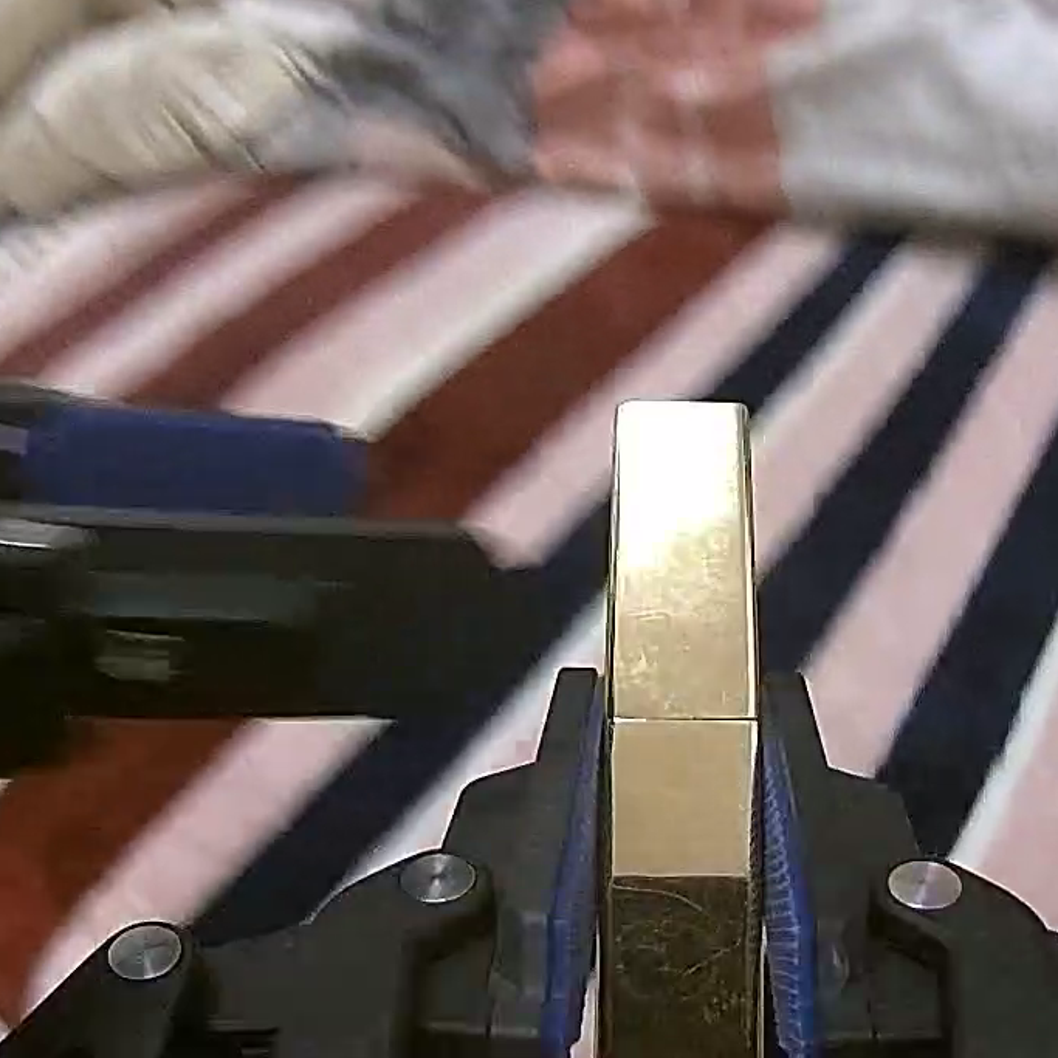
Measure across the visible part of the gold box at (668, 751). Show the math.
Real size ≈ 1.8 cm
Edge pixels: (604, 751), (761, 751)
Apparent size = 761 - 604 = 157 px
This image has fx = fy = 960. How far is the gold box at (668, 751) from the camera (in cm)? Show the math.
Distance from the camera = focal length × real size / apparent size = 960 × 1.8 / 157 = 11.0 cm
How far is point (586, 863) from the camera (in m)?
0.086
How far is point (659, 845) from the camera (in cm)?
9.9
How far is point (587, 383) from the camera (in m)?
0.405
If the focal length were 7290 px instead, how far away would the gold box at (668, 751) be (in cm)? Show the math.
Distance from the camera = focal length × real size / apparent size = 7290 × 1.8 / 157 = 83.6 cm
